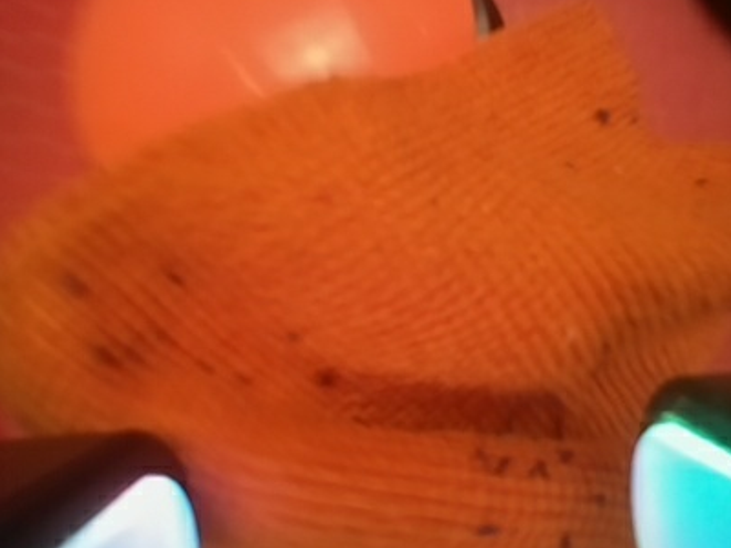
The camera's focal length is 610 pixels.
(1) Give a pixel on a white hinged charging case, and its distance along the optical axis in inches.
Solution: No white hinged charging case visible
